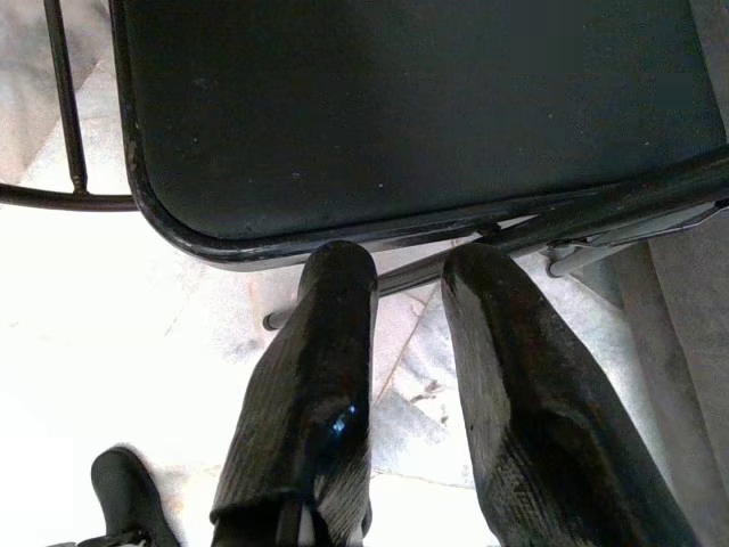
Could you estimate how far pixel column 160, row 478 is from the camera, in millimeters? 632 millimeters
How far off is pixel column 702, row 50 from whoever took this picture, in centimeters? 33.6 centimeters
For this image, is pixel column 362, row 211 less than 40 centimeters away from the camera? Yes
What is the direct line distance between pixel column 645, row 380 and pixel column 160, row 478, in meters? 0.714 meters
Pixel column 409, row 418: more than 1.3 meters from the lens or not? No
